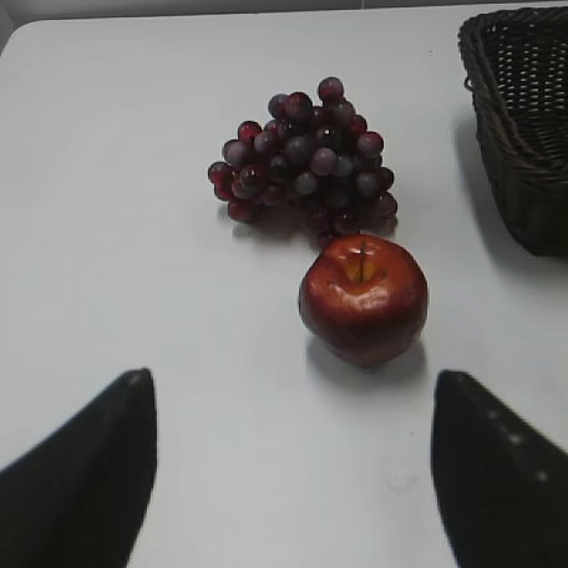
<question>To line up sideways with the dark red apple, should the gripper move to the left or to the right?</question>
<answer>right</answer>
<question>Which sideways direction, as seen in the image, moves the gripper toward the grape?</question>
<answer>right</answer>
<question>Is a 50 cm forward movement of the gripper going to overshoot the dark red apple with the fingertips?</question>
<answer>yes</answer>
<question>Considering only the image's vertical axis, to reach the dark red apple, which way does the grape need to move?</question>
<answer>down</answer>
